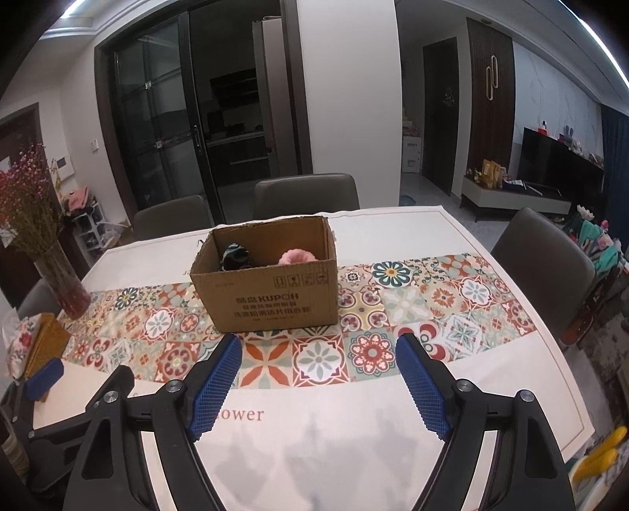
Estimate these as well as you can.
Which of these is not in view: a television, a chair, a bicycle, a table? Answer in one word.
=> Bicycle
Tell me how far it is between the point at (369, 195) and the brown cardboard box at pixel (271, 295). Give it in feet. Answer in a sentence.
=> I'd say 4.7 feet.
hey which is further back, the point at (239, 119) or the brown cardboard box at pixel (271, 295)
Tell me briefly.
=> The point at (239, 119).
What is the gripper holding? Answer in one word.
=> Nothing
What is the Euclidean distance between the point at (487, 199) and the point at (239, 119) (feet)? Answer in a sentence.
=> I'd say 11.8 feet.
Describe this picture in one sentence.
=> Two black gripper arms with blue textured pads reach toward a dining table with a patterned runner and an open cardboard box, with grey chairs around it and a living area behind.
